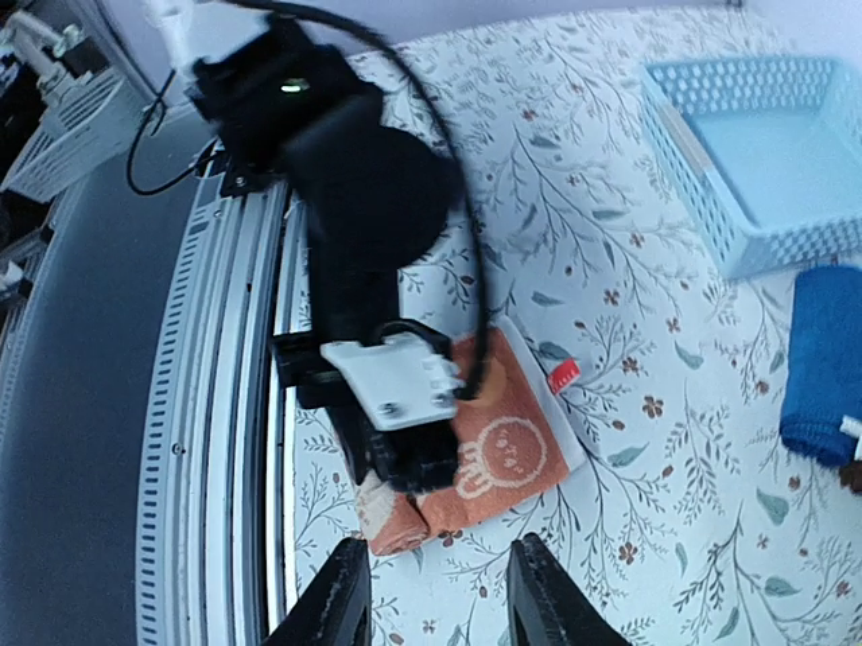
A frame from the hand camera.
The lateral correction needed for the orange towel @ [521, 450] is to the right.
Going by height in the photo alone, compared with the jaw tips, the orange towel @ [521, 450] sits higher.
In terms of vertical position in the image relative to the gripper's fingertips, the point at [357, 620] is further down.
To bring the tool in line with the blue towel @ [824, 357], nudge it right.
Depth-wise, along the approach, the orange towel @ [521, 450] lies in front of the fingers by 0.168 meters.
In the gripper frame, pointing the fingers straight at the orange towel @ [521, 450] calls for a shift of 0.059 meters to the right and 0.118 meters down.
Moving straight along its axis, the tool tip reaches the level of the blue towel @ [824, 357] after 0.139 meters.
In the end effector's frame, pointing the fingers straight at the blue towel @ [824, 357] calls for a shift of 0.270 meters to the right and 0.037 meters down.
